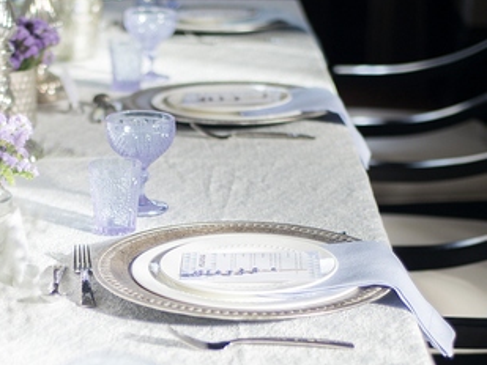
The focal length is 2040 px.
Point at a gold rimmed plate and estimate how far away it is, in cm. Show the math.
Location: (169, 298)
Opposite edges: (93, 266), (386, 291)
Apparent size = √((386 − 93)² + (291 − 266)²) = 294 px
Physical size ≈ 30.0 cm
Distance from the camera = focal length × physical size ÷ apparent size = 2040 × 30.0 ÷ 294 = 208.2 cm
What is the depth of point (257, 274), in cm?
208.8
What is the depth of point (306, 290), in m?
2.026
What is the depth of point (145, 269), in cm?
210.7
